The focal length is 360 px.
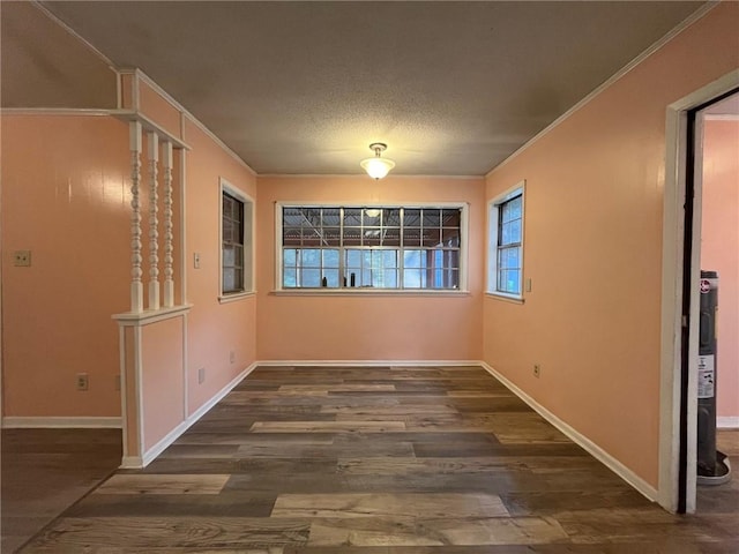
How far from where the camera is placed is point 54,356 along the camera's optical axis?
286cm

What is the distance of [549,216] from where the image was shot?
307cm

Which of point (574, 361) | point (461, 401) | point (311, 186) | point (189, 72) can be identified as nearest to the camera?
point (189, 72)

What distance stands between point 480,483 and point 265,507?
1.22 meters

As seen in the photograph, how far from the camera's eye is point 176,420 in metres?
2.66

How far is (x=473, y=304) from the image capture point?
4684mm

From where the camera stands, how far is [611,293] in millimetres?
2268

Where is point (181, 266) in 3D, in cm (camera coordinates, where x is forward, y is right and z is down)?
(275, -144, -8)

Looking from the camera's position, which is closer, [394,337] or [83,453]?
[83,453]

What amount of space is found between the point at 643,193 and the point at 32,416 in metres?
4.58

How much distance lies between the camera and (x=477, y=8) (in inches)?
64.9

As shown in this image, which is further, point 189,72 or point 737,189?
point 737,189

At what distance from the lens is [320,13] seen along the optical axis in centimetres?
168

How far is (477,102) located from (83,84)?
267cm

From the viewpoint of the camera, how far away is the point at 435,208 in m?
4.74

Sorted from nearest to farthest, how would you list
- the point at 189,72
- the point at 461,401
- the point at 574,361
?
the point at 189,72 → the point at 574,361 → the point at 461,401

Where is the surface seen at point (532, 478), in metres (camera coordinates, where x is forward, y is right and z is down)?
(2.15, 0.98, 1.21)

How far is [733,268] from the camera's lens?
2750 millimetres

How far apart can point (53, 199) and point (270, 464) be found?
2.63m

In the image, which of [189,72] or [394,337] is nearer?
[189,72]

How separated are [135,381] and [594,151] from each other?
3.34 metres

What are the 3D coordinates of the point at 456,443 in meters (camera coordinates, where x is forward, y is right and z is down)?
(2.58, 0.63, 1.20)

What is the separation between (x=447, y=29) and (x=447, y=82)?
522mm
